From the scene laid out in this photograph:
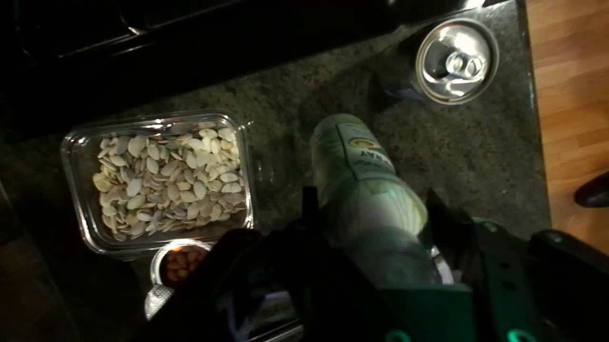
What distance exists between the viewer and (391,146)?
0.40m

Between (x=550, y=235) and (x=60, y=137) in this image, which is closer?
(x=550, y=235)

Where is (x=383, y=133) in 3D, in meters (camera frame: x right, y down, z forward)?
(0.087, -0.045, 0.401)

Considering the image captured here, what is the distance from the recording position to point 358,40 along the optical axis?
37.4 centimetres

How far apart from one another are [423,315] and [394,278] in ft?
0.09

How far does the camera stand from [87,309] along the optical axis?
0.47 metres

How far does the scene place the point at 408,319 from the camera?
8.2 cm

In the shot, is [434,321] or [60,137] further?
[60,137]

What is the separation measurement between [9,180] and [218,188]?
263 mm

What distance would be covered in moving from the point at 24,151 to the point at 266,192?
0.29 metres

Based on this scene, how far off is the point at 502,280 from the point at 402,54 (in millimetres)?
221

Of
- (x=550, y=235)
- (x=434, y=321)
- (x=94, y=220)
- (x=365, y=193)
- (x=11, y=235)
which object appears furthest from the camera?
(x=11, y=235)

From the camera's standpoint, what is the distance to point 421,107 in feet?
1.29

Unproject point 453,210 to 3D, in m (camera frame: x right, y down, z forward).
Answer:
(0.059, 0.015, 0.140)

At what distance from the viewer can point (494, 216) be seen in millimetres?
423

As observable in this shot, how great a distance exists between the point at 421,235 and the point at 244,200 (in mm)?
285

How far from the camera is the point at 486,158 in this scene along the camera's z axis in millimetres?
407

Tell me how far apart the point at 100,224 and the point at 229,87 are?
0.671ft

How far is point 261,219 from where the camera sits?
0.43 metres

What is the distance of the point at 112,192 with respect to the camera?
0.38 metres

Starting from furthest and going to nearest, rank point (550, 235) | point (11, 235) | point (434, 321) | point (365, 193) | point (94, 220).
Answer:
point (11, 235) > point (94, 220) > point (365, 193) > point (550, 235) > point (434, 321)

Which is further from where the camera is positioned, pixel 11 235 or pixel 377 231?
pixel 11 235

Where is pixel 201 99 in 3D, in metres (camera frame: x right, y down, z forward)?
(-0.120, -0.083, 0.395)
